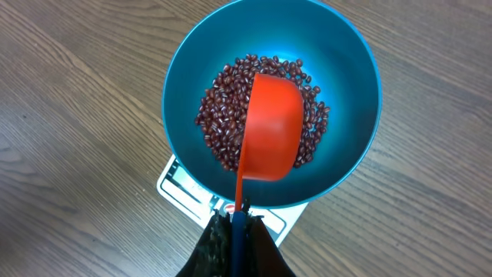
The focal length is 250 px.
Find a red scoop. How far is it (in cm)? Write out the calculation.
Location: (269, 127)
Edge pixels: (243, 141), (298, 150)
Apparent size = √((298 - 243)² + (150 - 141)²) = 56 px
Real size ≈ 3.0 cm
Depth = focal length × real size / apparent size = 250 × 3.0 / 56 = 13.4 cm
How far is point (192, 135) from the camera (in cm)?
23.4
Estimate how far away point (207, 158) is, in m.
0.233
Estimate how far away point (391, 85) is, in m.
0.270
